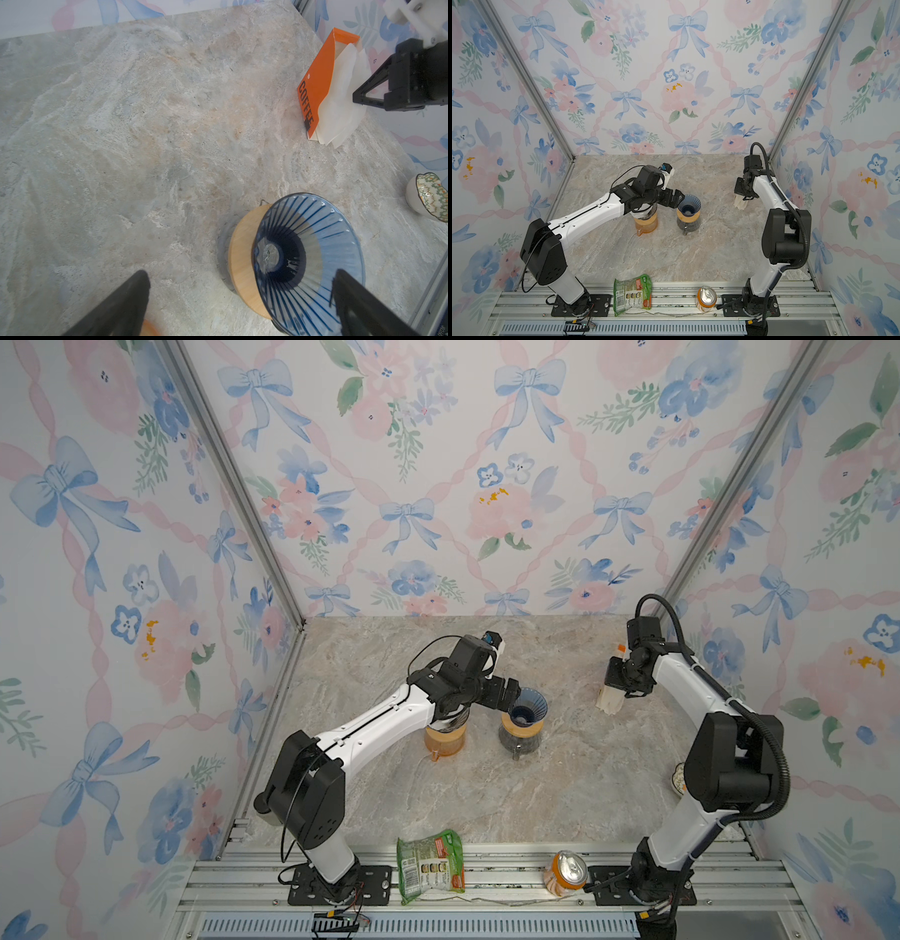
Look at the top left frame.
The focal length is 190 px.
[request] Which way is the orange filter box near (316, 85) from the gripper, left or right?
A) left
B) right
[reply] B
[request] Horizontally speaking, is the blue ribbed dripper near (305, 261) right of the tool tip?
A) Yes
B) No
[reply] A
[request] What is the fingertip distance to the wooden collar near (240, 261)?
A) 8.9 centimetres
B) 4.1 centimetres
[reply] A
[request] how far in front of the tool tip is the blue ribbed dripper near (305, 261), along the approach
A) 7.1 centimetres
B) 13.3 centimetres
[reply] A
[request] how much further does the gripper need to advance to be level with the orange filter box near (316, 85)
A) 11.9 centimetres
B) 55.8 centimetres
C) 33.4 centimetres
D) 20.0 centimetres
[reply] C
